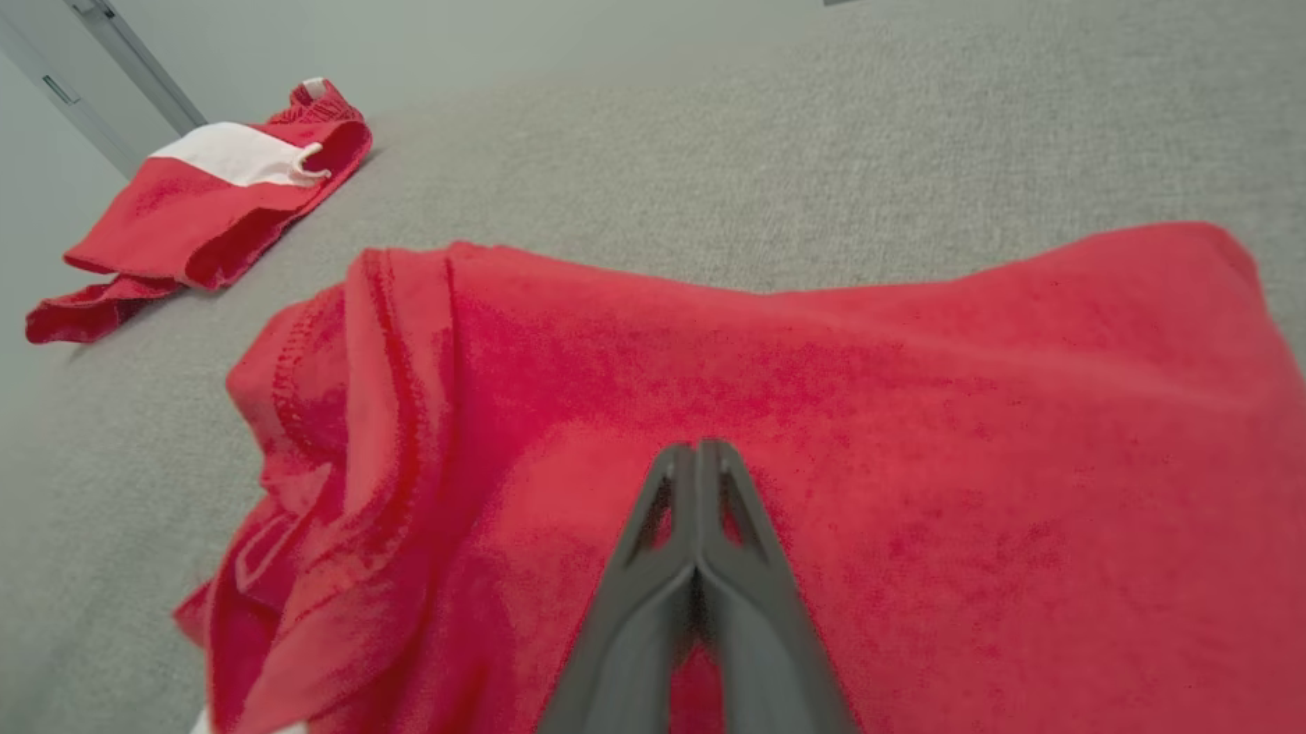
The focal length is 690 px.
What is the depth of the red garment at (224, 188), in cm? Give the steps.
True span ~ 22.8 cm
Endpoints: (62, 339), (334, 87)
Span in the image = sqrt((334 - 62)**2 + (339 - 87)**2) = 371 px
Depth = focal length * true span / span in the image = 690 * 22.8 / 371 = 42.4 cm
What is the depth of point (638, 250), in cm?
23.5
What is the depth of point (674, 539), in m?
0.084
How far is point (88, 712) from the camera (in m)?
0.208
